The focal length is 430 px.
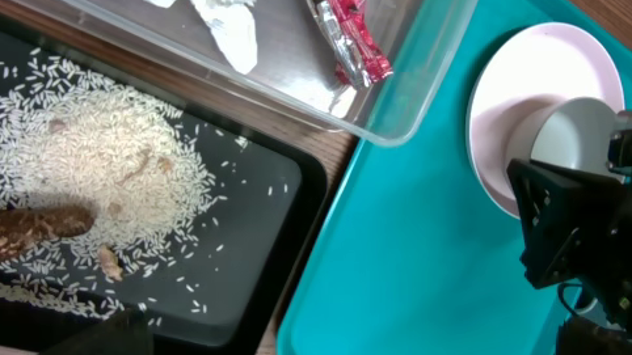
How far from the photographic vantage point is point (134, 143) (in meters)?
0.308

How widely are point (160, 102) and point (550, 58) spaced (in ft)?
1.126

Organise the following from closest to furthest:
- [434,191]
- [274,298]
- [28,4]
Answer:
1. [28,4]
2. [274,298]
3. [434,191]

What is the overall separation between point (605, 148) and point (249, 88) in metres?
0.332

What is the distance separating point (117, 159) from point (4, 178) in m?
0.067

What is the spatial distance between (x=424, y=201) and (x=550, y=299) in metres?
0.199

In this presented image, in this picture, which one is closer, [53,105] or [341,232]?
[53,105]

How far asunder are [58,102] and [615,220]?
14.58 inches

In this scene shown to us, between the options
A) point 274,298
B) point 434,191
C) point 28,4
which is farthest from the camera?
point 434,191

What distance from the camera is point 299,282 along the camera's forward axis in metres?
0.341

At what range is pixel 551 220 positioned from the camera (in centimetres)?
28.0

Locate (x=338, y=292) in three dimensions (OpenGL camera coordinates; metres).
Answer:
(0.021, -0.101, -0.369)

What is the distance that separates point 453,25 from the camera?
25.6cm

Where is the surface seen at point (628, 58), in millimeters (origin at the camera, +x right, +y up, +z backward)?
(318, 122, -403)

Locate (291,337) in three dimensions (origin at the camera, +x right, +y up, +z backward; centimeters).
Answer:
(-2.0, -13.6, -36.2)

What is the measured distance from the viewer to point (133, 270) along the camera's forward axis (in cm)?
32.3

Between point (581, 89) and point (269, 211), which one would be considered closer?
point (269, 211)

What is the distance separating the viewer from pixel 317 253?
35.0 cm

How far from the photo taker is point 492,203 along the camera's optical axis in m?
0.399

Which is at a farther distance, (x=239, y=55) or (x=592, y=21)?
(x=592, y=21)

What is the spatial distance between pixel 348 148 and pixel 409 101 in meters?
0.090

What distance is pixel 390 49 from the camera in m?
0.341

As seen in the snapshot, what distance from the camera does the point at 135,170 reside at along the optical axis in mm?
311
